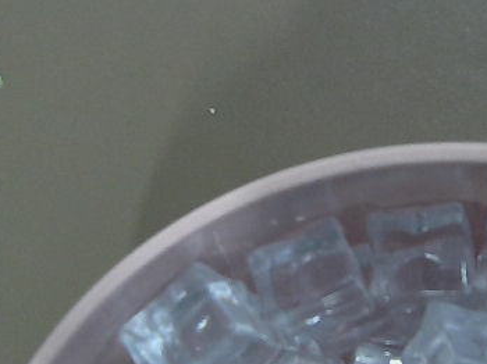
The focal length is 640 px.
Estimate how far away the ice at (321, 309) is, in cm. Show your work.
Real size ≈ 3.4 cm
Edges: (289, 237), (341, 353)
Apparent size = √((341 - 289)² + (353 - 237)²) = 127 px
Depth = focal length × real size / apparent size = 640 × 3.4 / 127 = 17.1 cm
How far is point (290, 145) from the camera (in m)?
0.22
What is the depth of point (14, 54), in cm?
23.9
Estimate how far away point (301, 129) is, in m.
0.22
